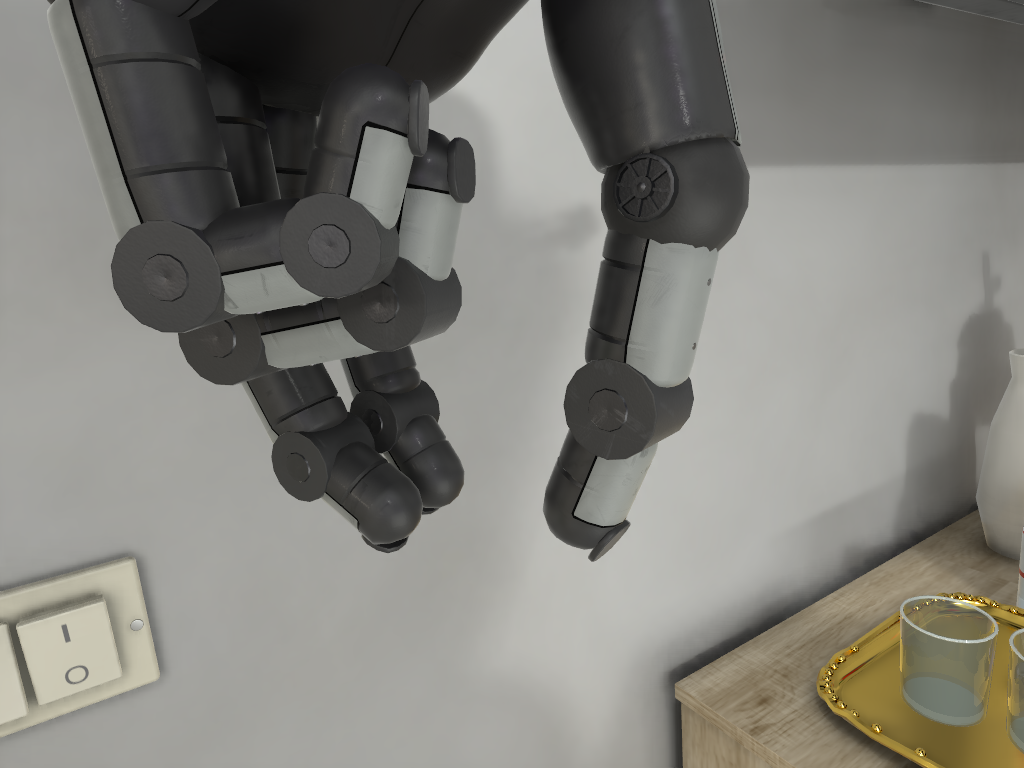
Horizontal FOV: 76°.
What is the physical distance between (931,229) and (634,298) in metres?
0.821

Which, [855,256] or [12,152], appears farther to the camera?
[855,256]

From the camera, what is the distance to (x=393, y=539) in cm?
22.2

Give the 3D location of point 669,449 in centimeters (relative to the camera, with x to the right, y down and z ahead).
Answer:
(14.7, 6.1, 61.8)

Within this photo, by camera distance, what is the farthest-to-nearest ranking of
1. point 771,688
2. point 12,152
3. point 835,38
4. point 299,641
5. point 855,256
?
point 855,256
point 835,38
point 771,688
point 299,641
point 12,152

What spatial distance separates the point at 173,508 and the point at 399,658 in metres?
0.201

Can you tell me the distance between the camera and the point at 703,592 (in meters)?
0.674

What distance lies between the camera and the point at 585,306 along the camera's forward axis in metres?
0.541

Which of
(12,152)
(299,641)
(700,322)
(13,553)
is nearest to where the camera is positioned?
(700,322)

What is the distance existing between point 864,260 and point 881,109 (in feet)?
0.536

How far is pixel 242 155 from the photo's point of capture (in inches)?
6.63

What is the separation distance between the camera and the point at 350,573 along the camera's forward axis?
461 mm

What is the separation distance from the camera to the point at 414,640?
49.7 centimetres

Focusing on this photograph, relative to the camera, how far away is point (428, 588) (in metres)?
0.497

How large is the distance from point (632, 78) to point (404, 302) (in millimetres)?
80

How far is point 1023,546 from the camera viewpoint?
2.253 feet

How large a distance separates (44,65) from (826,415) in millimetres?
750

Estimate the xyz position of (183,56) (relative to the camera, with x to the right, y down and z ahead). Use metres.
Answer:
(-0.069, -0.068, 0.138)

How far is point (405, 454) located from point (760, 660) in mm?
564

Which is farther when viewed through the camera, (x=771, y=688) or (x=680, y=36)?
(x=771, y=688)

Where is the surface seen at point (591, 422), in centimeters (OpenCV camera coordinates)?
(2.3, 1.1, 19.0)

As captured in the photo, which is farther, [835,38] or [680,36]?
[835,38]

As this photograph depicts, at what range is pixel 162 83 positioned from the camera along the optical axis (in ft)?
0.438
